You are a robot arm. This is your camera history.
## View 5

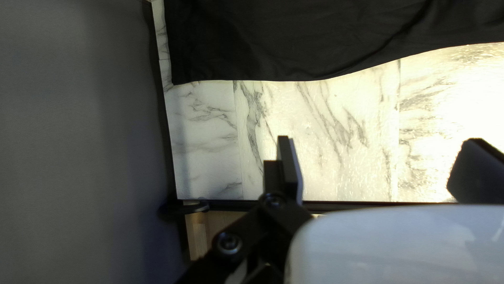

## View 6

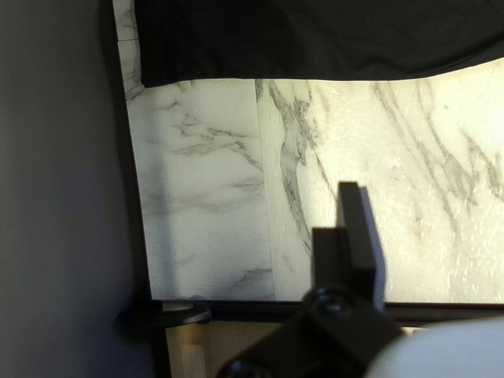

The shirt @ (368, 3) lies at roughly 20.6 inches from the camera.
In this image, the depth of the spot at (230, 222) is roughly 24.0 inches.
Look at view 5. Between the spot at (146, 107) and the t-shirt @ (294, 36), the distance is 12.9 inches.
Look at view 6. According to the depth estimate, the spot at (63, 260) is 22.0 inches from the camera.
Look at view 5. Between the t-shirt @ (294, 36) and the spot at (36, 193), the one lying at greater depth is the t-shirt @ (294, 36).
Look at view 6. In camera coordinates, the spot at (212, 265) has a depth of 24.7 inches.
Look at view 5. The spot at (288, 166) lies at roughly 4.5 inches from the camera.
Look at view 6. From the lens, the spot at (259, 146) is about 23.0 inches away.
